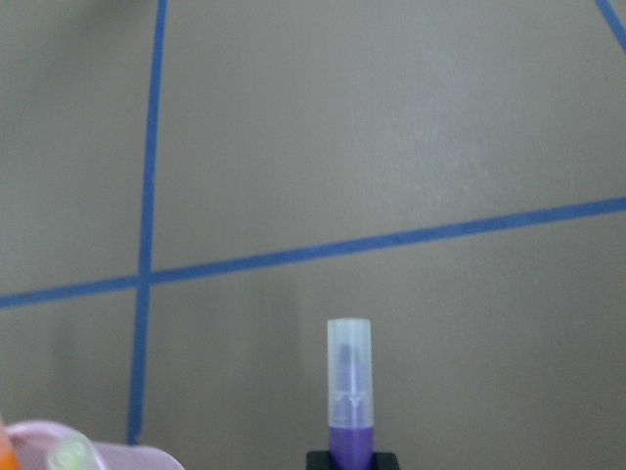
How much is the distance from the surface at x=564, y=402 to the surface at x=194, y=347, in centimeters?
Looks like 22.7 cm.
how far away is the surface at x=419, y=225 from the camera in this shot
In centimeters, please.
Around 31.7 cm.
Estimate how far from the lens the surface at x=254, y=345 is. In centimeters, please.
Roughly 29.6 cm.
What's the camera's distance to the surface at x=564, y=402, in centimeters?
Close to 25.4 cm.
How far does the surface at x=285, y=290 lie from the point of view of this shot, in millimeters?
Looks like 310 mm.
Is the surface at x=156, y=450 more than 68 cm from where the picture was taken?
No.
